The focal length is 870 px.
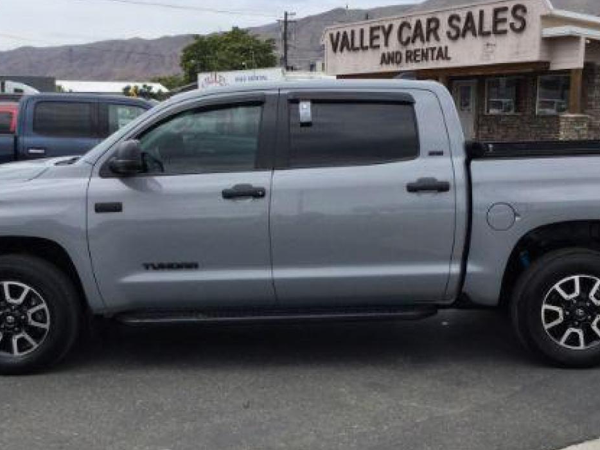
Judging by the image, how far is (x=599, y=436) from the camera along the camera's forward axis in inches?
176

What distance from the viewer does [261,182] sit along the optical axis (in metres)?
5.41

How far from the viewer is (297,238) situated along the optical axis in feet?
17.7

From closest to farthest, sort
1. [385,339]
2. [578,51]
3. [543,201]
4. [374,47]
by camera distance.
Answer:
[543,201] → [385,339] → [578,51] → [374,47]

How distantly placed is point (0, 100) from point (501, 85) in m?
17.6

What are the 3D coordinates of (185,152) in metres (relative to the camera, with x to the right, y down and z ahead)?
(-0.72, -0.45, 5.52)

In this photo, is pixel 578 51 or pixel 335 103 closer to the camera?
pixel 335 103

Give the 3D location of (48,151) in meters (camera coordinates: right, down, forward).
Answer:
(-3.12, -0.91, 10.93)

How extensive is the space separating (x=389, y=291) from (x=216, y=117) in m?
1.55

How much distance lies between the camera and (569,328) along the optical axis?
5.49 m

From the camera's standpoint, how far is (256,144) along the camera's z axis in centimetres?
552

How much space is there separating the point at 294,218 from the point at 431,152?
954 millimetres

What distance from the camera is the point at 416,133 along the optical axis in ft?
18.2

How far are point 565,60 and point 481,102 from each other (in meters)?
5.82

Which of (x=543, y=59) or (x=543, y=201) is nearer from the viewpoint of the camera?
(x=543, y=201)

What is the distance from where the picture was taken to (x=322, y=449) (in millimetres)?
4326

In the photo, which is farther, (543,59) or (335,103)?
(543,59)

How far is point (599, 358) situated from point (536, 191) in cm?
115

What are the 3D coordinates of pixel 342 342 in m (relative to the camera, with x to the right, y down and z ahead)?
(0.31, 0.85, 6.28)

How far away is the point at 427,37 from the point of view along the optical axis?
2760cm

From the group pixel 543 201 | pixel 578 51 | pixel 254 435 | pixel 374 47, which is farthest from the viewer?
pixel 374 47

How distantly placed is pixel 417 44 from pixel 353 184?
23593mm

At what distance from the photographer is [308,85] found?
18.8 feet
